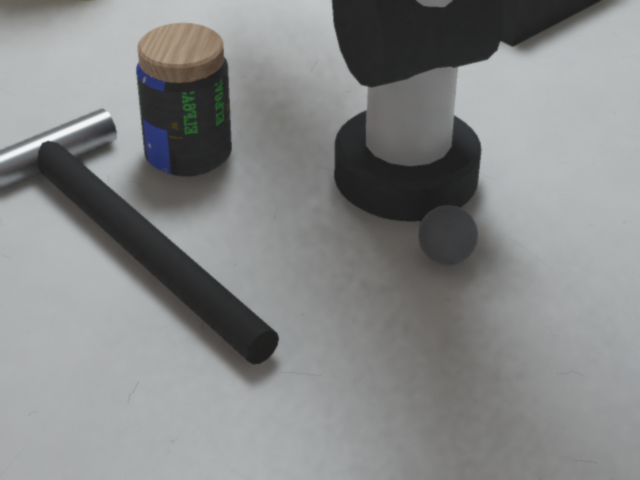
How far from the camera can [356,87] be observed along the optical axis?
1023 millimetres

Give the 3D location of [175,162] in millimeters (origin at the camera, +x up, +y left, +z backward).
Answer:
(56, 104, -914)

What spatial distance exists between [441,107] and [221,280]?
0.619 feet

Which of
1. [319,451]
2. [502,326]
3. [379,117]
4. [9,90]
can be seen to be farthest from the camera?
[9,90]

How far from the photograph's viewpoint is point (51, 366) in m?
0.78

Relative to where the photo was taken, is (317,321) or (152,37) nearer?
(317,321)

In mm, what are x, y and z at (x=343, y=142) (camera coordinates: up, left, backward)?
(69, -17, -903)

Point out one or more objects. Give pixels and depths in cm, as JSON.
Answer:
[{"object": "ball", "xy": [448, 235], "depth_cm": 82.7}]

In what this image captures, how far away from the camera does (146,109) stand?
2.946 ft

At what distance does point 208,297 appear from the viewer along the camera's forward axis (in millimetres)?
792

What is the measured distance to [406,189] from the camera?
867 mm

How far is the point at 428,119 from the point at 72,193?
0.25 meters

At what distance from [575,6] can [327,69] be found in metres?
0.24

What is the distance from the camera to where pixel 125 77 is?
1032 millimetres

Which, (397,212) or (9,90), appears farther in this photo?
(9,90)

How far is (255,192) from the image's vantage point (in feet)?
3.00

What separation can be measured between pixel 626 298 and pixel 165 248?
302mm

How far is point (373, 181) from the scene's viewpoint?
0.87 m
